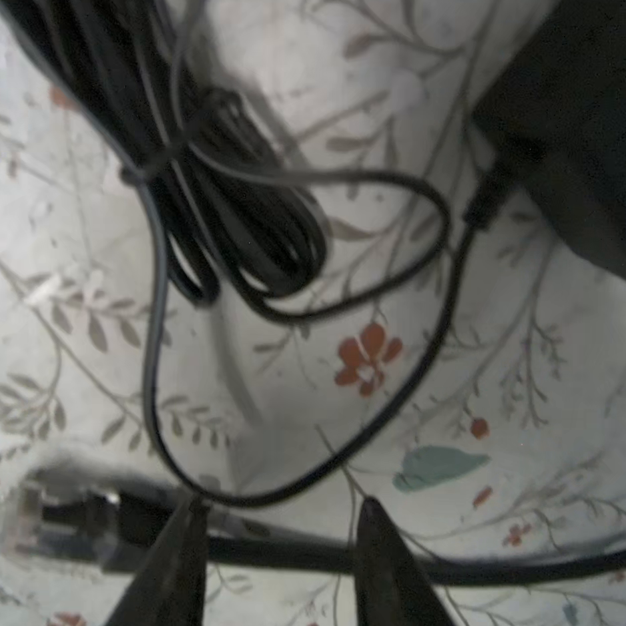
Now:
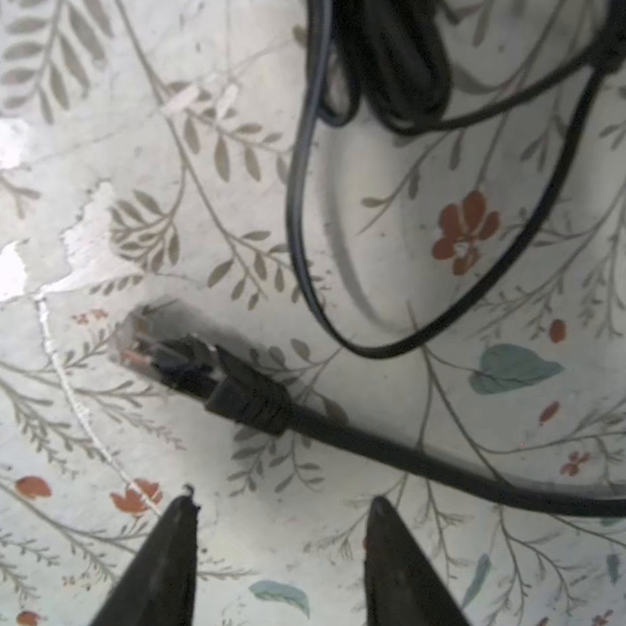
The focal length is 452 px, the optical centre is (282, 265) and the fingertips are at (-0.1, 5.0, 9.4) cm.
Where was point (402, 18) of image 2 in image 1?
[251, 213]
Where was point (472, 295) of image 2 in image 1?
[385, 413]
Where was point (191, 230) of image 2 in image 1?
[75, 398]
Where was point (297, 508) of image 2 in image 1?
[231, 614]
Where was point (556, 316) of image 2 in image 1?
[476, 415]
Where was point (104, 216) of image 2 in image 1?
out of view
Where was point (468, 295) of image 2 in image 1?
[381, 413]
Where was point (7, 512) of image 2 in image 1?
out of view
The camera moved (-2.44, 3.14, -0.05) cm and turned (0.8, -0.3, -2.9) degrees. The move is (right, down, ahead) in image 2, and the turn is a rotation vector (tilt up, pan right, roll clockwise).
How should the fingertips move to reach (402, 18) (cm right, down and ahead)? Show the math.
Same point in image 1: (251, 213)
Lens distortion: small
Corrected for the turn = (251, 213) rotated by (-0.8, 0.3, 2.9) degrees = (256, 218)
Shift in y = 218 - 18 = 200 px
Pixels from centre = 218 - 265 = -47 px
Depth = (focal length * move down - pixels from centre * move ahead) / shift = (452 * 3.14 - (-47) * (-0.05)) / 200 = (1419.28 - 2.35) / 200 = 1416.93 / 200 = 7.1 cm
Right of the camera ≈ 1.9 cm
Down from the camera ≈ -3.6 cm
From the fingertips = (right, down, depth) - fingertips = (1.9, -3.6, 7.1) - (-0.1, 5.0, 9.4) = (2.0, -8.6, -2.3) cm
Between the fingers? no
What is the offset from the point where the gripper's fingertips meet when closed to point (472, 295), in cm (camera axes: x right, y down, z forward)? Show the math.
Same point in image 1: (385, 413)
Lens distortion: small
Corrected for the turn = (385, 413) rotated by (-0.8, 0.3, 2.9) degrees = (380, 425)
Shift in y = 425 - 295 = 130 px
Pixels from centre = 425 - 265 = 160 px
Depth = (focal length * move down - pixels from centre * move ahead) / shift = (452 * 3.14 - 160 * (-0.05)) / 130 = (1419.28 - (-8)) / 130 = 1427.28 / 130 = 11.0 cm
Right of the camera = (x - centre x) * depth / focal length = (472 - 282) * 11.0 / 452 = 4.6 cm
Down from the camera = (y - centre y) * depth / focal length = (295 - 265) * 11.0 / 452 = 0.7 cm
From the fingertips = (right, down, depth) - fingertips = (4.6, 0.7, 11.0) - (-0.1, 5.0, 9.4) = (4.7, -4.3, 1.6) cm
Between the fingers? no
